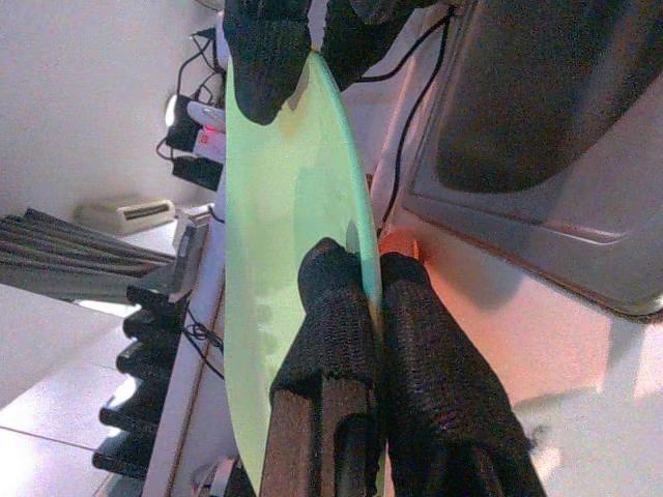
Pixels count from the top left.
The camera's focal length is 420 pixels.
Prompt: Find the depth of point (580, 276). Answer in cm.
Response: Approximately 16 cm.

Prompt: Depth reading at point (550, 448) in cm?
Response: Somewhere near 14 cm.

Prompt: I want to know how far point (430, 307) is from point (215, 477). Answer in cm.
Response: Looks like 63 cm.

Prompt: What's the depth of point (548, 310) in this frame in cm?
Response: Close to 17 cm.

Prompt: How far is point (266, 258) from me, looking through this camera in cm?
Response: Depth: 22 cm.

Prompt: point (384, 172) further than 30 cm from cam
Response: Yes.

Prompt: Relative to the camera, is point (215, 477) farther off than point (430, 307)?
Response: Yes.

